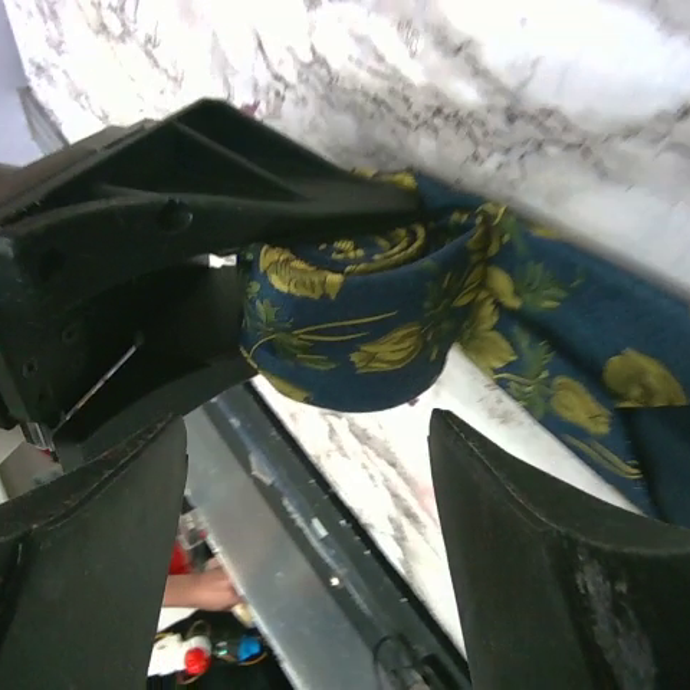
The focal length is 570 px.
By how much should the gripper move forward to bring its tips level with the fabric located at (x=352, y=322) (millimetres)? Roughly is fine. Format: JSON -> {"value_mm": 18}
How far do I need to slide sideways to line up with the fabric located at (x=352, y=322) (millimetres)? Roughly is fine. Format: JSON Positive means right. -> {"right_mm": 12}
